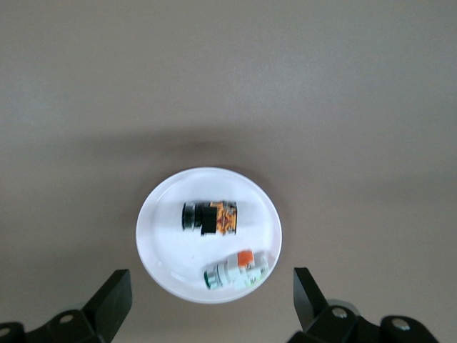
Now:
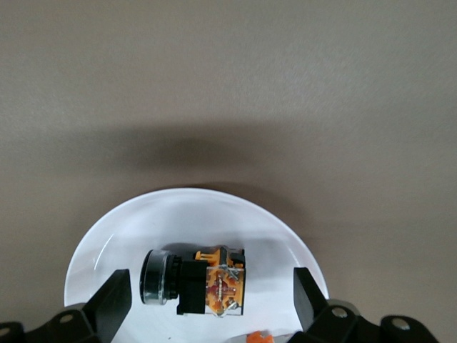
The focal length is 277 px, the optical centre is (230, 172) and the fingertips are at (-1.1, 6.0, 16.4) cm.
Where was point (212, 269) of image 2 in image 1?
[219, 210]
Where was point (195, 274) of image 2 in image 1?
[210, 213]
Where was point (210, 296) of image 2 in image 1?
[218, 224]
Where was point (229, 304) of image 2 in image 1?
[228, 228]
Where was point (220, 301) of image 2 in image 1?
[223, 228]
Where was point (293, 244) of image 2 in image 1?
[263, 199]
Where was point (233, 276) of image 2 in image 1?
[230, 213]
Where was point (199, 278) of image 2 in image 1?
[213, 215]
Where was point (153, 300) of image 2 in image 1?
[188, 228]
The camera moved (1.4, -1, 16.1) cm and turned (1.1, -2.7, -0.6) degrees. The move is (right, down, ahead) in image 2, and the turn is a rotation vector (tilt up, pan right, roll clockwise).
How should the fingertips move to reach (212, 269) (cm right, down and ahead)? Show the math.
Match in image 1: (219, 210)
Lens distortion: small
With the camera's turn undone = (219, 210) rotated by (-1.1, 2.7, 0.6) degrees = (232, 215)
Disparity in y = 215 - 269 = -54 px
Pixels from centre = 215 - 172 = 43 px
Depth = (focal length × move down - pixels from centre × move ahead) / disparity = (277 × (-1) - 43 × 16.1) / (-54) = (-277 - 692.3) / (-54) = -969.3 / (-54) = 17.9 cm
Right of the camera = (x - centre x) × depth / focal length = (212 - 230) × 17.9 / 277 = -1.2 cm
Down from the camera = (y - centre y) × depth / focal length = (269 - 172) × 17.9 / 277 = 6.3 cm
From the fingertips = (right, down, depth) - fingertips = (-1.2, 6.3, 17.9) - (-1.1, 6.0, 16.4) = (-0.1, 0.3, 1.5) cm
Between the fingers? maybe
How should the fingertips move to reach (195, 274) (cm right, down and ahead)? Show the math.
Match in image 1: (210, 213)
Lens distortion: small
With the camera's turn undone = (210, 213) rotated by (-1.1, 2.7, 0.6) degrees = (223, 218)
Disparity in y = 218 - 274 = -56 px
Pixels from centre = 218 - 172 = 46 px
Depth = (focal length × move down - pixels from centre × move ahead) / disparity = (277 × (-1) - 46 × 16.1) / (-56) = (-277 - 740.6) / (-56) = -1017.6 / (-56) = 18.2 cm
Right of the camera = (x - centre x) × depth / focal length = (195 - 230) × 18.2 / 277 = -2.3 cm
Down from the camera = (y - centre y) × depth / focal length = (274 - 172) × 18.2 / 277 = 6.7 cm
From the fingertips = (right, down, depth) - fingertips = (-2.3, 6.7, 18.2) - (-1.1, 6.0, 16.4) = (-1.2, 0.7, 1.8) cm
Between the fingers? no
